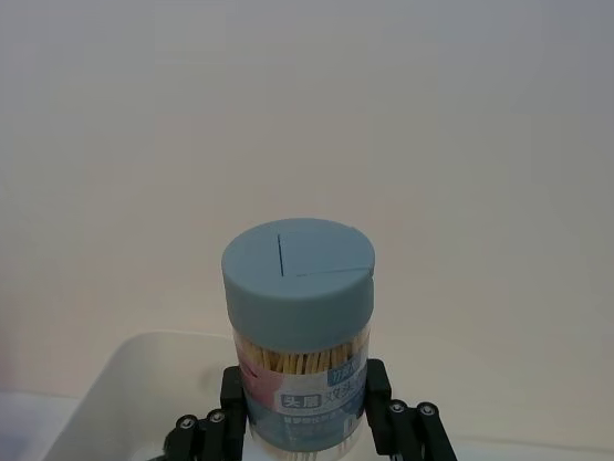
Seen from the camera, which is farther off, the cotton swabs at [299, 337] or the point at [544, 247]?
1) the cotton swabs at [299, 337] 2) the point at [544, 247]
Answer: 2
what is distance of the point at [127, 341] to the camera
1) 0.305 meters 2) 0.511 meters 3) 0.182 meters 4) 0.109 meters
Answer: 1
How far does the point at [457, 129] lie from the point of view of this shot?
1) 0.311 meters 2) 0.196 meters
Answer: 1
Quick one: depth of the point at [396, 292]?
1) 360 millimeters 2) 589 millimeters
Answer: 1
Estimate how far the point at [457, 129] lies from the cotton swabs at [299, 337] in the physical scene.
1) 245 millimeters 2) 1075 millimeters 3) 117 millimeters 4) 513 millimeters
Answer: 1
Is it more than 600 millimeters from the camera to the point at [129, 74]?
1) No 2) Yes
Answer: 1
